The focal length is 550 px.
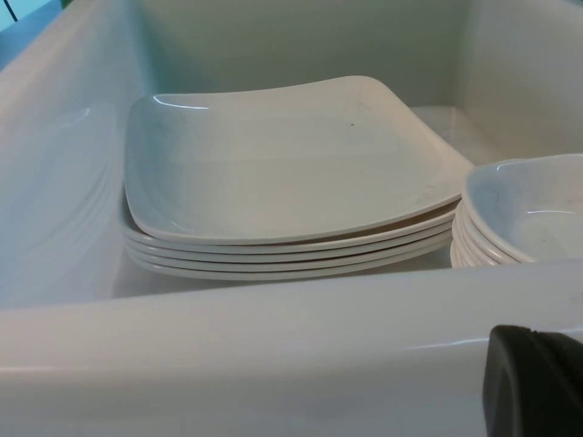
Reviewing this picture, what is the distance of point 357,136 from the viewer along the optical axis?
435 millimetres

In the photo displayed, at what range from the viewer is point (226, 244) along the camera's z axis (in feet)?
1.055

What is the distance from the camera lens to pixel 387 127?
1.421ft

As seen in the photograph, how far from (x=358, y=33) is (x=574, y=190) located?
31.1 cm

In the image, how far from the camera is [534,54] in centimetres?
42.3

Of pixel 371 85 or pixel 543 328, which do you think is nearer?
pixel 543 328

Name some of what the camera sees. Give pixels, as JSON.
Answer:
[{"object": "white tub", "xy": [210, 346]}]

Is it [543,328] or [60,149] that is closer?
[543,328]

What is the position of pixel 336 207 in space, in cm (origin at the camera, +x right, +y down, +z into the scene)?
(2.9, -0.7, 34.9)

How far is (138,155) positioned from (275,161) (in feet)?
0.325

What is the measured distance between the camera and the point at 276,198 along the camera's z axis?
0.364 meters

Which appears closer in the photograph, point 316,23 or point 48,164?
point 48,164

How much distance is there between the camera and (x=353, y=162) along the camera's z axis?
0.402 metres

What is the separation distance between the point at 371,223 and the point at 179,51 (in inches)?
12.41

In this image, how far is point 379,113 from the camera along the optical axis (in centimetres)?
45.0

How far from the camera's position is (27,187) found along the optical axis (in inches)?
10.37

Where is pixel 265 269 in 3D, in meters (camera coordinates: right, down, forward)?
(-0.016, 0.031, 0.333)

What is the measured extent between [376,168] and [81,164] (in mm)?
191
